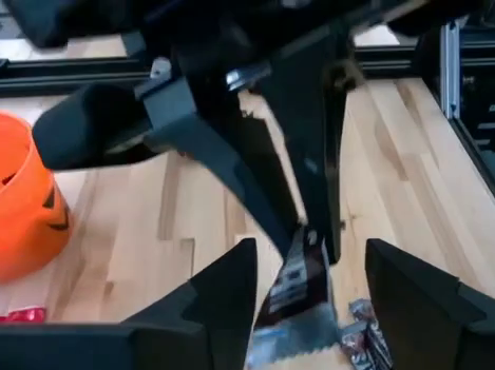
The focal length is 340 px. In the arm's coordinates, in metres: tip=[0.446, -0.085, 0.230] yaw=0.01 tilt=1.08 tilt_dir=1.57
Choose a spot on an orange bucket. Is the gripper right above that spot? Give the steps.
Orange bucket: at (5, 212)
Spot straight below the gripper: (311, 262)
Offset right in the image ≈ -0.233 m
Offset up in the image ≈ 0.113 m
Image right, in the arm's axes = (cos(yaw), sin(yaw)) = (cos(0.01), sin(0.01)) = (1.000, 0.010)
Image up, in the arm's axes = (-sin(yaw), cos(yaw)) = (-0.010, 1.000)
Move = offset right × image right + offset up × image up = -0.233 × (1.000, 0.010) + 0.113 × (-0.010, 1.000) = (-0.234, 0.111) m
Goal = tip + move = (0.446, -0.085) + (-0.234, 0.111) = (0.212, 0.026) m
Length of the move = √((-0.234)² + 0.111²) = 0.259 m
Lined up (within 0.02 m)? 0.259 ≥ 0.02, so no
